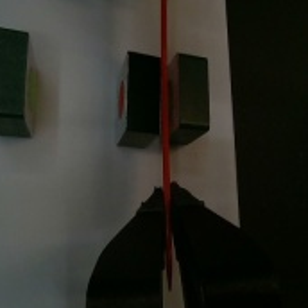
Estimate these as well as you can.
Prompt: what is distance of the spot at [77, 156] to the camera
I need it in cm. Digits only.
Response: 18.3

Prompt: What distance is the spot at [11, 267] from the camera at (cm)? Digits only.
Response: 16.4

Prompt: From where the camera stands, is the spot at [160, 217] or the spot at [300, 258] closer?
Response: spot at [160, 217]

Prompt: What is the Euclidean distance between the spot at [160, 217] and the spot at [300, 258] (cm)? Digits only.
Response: 15.5

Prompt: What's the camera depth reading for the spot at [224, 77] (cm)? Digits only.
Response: 21.6

